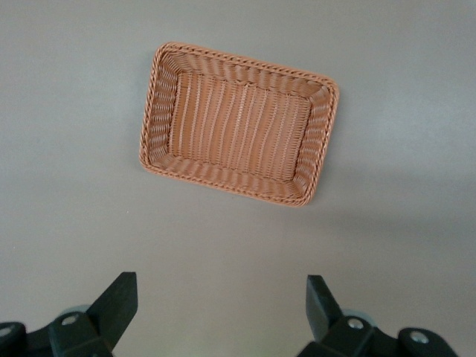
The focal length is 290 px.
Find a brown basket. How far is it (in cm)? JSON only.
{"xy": [236, 124], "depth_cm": 59.0}
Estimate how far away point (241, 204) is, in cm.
62.0
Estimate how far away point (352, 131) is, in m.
0.58
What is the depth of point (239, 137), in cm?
59.4
